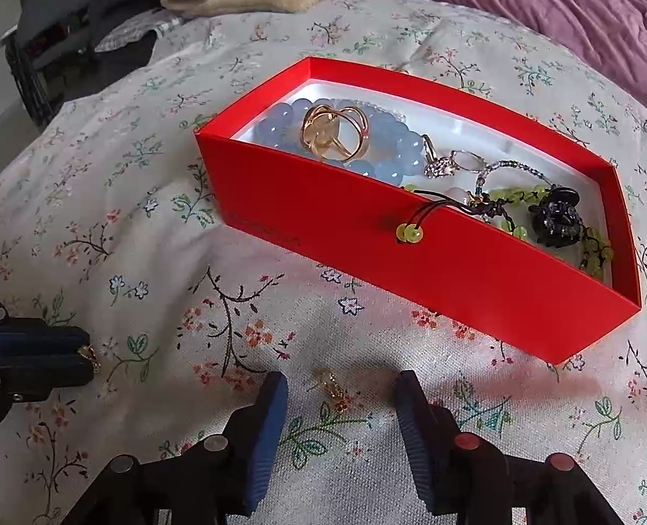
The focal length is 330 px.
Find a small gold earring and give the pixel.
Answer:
[90,356]

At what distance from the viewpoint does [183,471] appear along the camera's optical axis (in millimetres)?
62

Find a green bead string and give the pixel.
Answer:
(519, 200)

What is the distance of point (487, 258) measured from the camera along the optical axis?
9.5 centimetres

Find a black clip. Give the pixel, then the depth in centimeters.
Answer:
(557, 218), 10.6 centimeters

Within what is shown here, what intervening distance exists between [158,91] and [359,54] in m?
0.21

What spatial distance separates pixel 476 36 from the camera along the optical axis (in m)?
0.26

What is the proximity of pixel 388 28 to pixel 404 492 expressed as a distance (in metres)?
0.40

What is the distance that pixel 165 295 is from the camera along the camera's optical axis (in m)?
0.14

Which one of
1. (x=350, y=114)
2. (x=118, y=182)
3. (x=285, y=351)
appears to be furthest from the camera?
(x=118, y=182)

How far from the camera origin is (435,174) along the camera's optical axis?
129 millimetres

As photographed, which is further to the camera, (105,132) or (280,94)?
(105,132)

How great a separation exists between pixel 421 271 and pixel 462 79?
22.8 cm

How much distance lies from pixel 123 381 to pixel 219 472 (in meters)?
0.08

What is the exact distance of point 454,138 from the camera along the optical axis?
14.7 cm

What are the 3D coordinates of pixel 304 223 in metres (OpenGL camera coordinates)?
(-0.007, 0.016, -0.130)

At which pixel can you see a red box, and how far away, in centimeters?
(460, 269), 10.5 centimeters

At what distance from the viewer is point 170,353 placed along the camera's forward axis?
123mm

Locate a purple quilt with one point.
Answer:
(619, 35)

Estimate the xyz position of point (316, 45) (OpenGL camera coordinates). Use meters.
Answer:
(-0.013, 0.251, -0.316)

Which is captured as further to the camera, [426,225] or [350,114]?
[350,114]

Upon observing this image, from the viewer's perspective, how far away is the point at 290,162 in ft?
0.36

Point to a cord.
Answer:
(409, 232)
